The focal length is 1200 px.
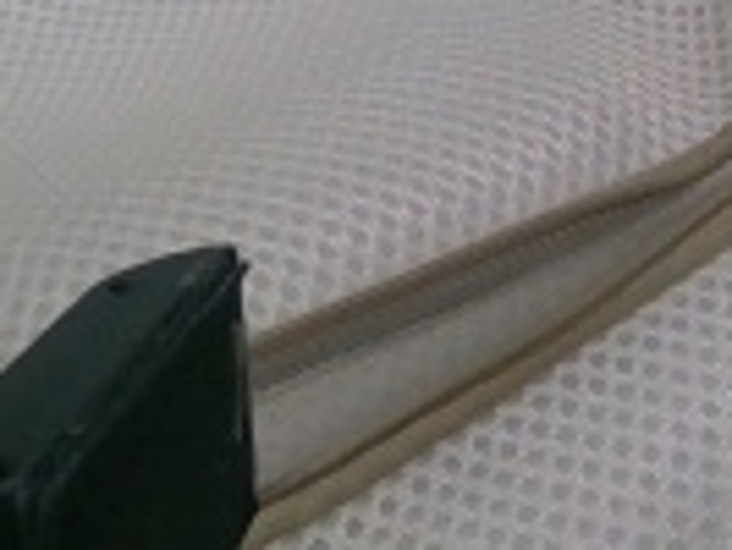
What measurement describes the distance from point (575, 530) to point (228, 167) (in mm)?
86

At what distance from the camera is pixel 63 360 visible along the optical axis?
8.5cm

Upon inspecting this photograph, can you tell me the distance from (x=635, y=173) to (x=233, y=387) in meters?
0.098

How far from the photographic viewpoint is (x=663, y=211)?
176mm

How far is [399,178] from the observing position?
0.620 feet

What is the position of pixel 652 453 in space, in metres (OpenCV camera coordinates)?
(0.038, 0.023, 0.154)

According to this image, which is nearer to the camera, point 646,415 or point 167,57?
point 646,415

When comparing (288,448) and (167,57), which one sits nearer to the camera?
(288,448)

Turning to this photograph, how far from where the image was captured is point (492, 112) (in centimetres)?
19.4

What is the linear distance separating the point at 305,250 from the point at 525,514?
0.053 meters

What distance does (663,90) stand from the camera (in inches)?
7.53

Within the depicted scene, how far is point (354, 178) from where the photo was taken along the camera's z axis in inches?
7.52

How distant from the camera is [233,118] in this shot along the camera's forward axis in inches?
8.33

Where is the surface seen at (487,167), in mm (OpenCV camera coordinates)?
(19, -17, 186)

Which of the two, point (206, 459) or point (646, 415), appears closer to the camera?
point (206, 459)

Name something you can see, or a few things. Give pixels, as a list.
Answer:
- white mesh bag (63,57)

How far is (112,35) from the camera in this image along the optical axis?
0.774ft

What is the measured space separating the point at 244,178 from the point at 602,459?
77 mm
